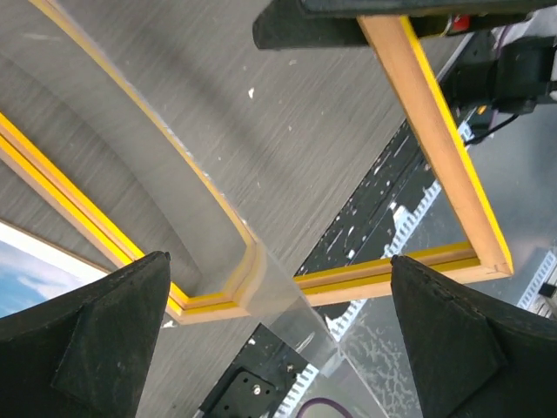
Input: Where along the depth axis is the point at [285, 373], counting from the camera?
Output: approximately 0.509 m
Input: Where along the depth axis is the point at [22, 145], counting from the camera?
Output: approximately 0.340 m
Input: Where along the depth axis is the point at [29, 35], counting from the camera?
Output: approximately 0.332 m
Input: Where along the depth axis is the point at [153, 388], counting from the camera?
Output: approximately 0.434 m
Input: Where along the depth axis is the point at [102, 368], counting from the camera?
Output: approximately 0.093 m
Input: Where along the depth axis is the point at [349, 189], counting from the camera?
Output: approximately 0.513 m
